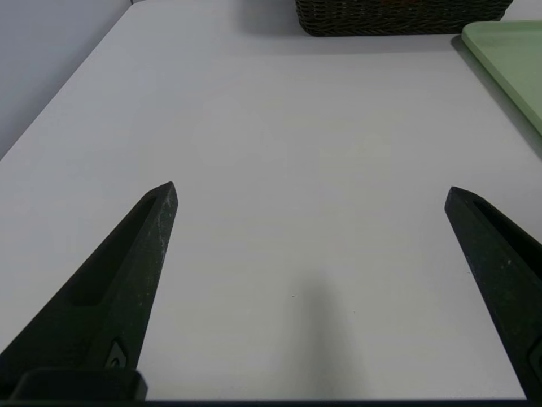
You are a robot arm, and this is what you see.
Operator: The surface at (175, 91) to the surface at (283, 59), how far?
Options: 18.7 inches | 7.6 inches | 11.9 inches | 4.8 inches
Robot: 4.8 inches
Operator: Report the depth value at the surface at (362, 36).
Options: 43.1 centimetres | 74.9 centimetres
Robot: 43.1 centimetres
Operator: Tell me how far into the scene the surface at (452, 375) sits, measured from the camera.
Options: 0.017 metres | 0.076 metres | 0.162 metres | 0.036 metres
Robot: 0.162 metres
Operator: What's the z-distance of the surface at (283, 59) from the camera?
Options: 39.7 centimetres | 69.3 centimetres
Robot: 39.7 centimetres
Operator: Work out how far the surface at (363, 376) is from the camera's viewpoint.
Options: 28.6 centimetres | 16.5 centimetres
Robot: 16.5 centimetres
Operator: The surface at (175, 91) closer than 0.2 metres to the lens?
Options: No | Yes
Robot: No
